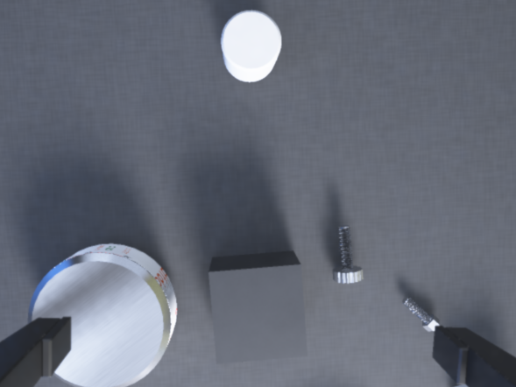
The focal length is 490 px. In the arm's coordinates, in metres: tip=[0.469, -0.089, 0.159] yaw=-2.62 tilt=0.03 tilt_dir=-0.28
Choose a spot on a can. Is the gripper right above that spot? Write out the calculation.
Can: at (109, 314)
Where the gripper would land: (246, 232)
Error right in the image ≈ -0.080 m
Error up in the image ≈ -0.046 m
Image right, in the arm's axes = (cos(yaw), sin(yaw)) = (cos(-2.62), sin(-2.62)) = (-0.867, -0.498)
Image up, in the arm's axes = (-sin(yaw), cos(yaw)) = (0.498, -0.867)
Move = error right * image right + error up * image up = -0.080 * (-0.867, -0.498) + (-0.046) * (0.498, -0.867) = (0.046, 0.080) m
Target = tip + move = (0.469, -0.089) + (0.046, 0.080) = (0.515, -0.009) m
Length of the move = sqrt(0.046^2 + 0.080^2) = 0.092 m
Lined up (within 0.02 m)? 0.092 >= 0.02, so no
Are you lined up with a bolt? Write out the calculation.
Bolt: at (346, 259)
Where the gripper would land: (246, 232)
Error right in the image ≈ 0.064 m
Error up in the image ≈ -0.014 m
Image right, in the arm's axes = (cos(yaw), sin(yaw)) = (cos(-2.62), sin(-2.62)) = (-0.867, -0.498)
Image up, in the arm's axes = (-sin(yaw), cos(yaw)) = (0.498, -0.867)
Move = error right * image right + error up * image up = 0.064 * (-0.867, -0.498) + (-0.014) * (0.498, -0.867) = (-0.062, -0.020) m
Target = tip + move = (0.469, -0.089) + (-0.062, -0.020) = (0.407, -0.109) m
Length of the move = sqrt((-0.062)^2 + (-0.020)^2) = 0.065 m
Lined up (within 0.02 m)? 0.065 >= 0.02, so no
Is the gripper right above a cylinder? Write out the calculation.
Cylinder: at (250, 45)
Where the gripper would land: (246, 232)
Error right in the image ≈ -0.003 m
Error up in the image ≈ 0.111 m
Image right, in the arm's axes = (cos(yaw), sin(yaw)) = (cos(-2.62), sin(-2.62)) = (-0.867, -0.498)
Image up, in the arm's axes = (-sin(yaw), cos(yaw)) = (0.498, -0.867)
Move = error right * image right + error up * image up = -0.003 * (-0.867, -0.498) + 0.111 * (0.498, -0.867) = (0.058, -0.095) m
Target = tip + move = (0.469, -0.089) + (0.058, -0.095) = (0.527, -0.184) m
Length of the move = sqrt(0.058^2 + (-0.095)^2) = 0.111 m
Lined up (within 0.02 m)? 0.111 >= 0.02, so no
